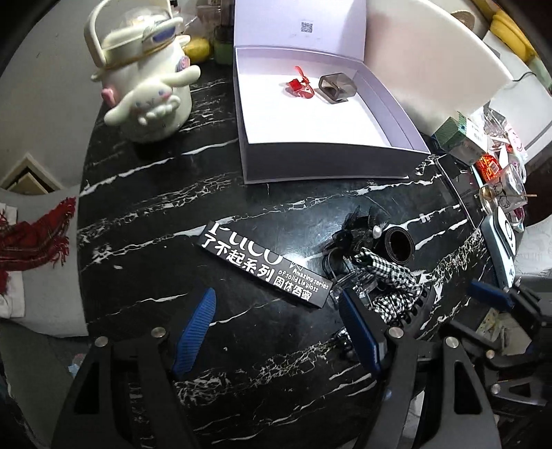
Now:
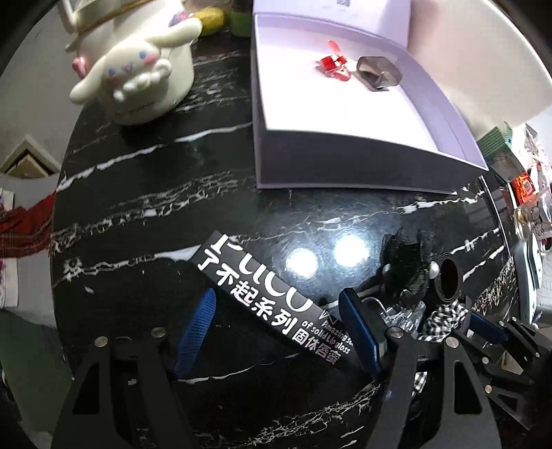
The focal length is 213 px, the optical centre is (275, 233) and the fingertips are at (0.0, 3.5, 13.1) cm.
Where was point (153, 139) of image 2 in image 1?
[164, 153]
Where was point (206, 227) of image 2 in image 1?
[210, 212]
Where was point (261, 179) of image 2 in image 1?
[247, 177]
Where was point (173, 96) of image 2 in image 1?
[178, 121]
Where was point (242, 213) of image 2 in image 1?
[235, 201]
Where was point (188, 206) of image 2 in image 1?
[196, 199]
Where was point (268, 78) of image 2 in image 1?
[248, 103]
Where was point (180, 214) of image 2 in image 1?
[191, 204]
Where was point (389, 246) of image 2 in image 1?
[348, 220]
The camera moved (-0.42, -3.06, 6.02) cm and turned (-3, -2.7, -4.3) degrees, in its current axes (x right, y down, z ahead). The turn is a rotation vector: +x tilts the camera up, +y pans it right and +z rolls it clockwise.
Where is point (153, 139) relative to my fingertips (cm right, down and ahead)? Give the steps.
In image 1: (164, 153)
Lens distortion: too large to triangulate
Depth by eye ≈ 15.2 cm
Right of the camera ≈ -10.8 cm
Down from the camera ≈ -8.4 cm
From the fingertips = (right, down, depth) − fingertips = (-10.8, -8.4, 15.2) − (0.0, 3.5, 13.1) = (-10.8, -11.9, 2.1) cm
Between the fingers? no
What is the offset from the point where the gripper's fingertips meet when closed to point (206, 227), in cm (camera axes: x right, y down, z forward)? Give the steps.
In image 1: (210, 212)
Lens distortion: small
Corrected for the turn = (210, 212) rotated by (3, 2.7, 4.3) degrees = (223, 197)
Disparity in y = 197 − 227 = -30 px
Pixels from centre = 197 − 233 = -36 px
Depth = (focal length × move down − pixels from centre × move ahead) / disparity = (213 × (-3.06) − (-36) × 6.02) / (-30) = (-651.78 − (-216.72)) / (-30) = -435.06 / (-30) = 14.5 cm
Right of the camera ≈ -4.9 cm
Down from the camera ≈ -0.5 cm
From the fingertips = (right, down, depth) − fingertips = (-4.9, -0.5, 14.5) − (0.0, 3.5, 13.1) = (-4.9, -4.0, 1.4) cm
Between the fingers? no
